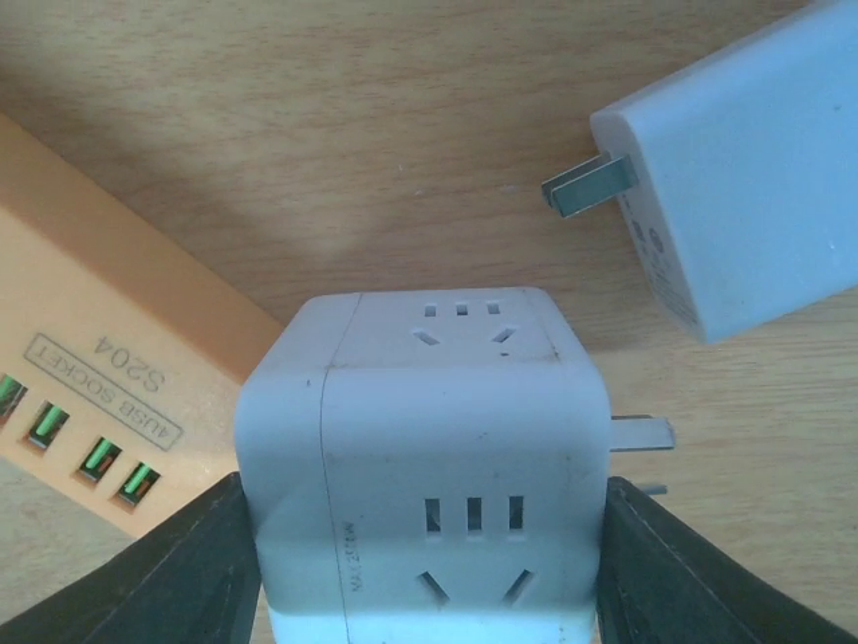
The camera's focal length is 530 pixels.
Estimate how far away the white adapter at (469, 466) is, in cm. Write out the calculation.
Actual span: about 5.4 cm
Edges: (240, 466), (607, 466)
Span in pixels = 607 - 240 = 367 px
Distance from the camera = focal length * actual span / span in pixels = 530 * 5.4 / 367 = 7.8 cm
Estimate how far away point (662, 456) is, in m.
0.143
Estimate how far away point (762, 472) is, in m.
0.145
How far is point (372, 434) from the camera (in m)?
0.075
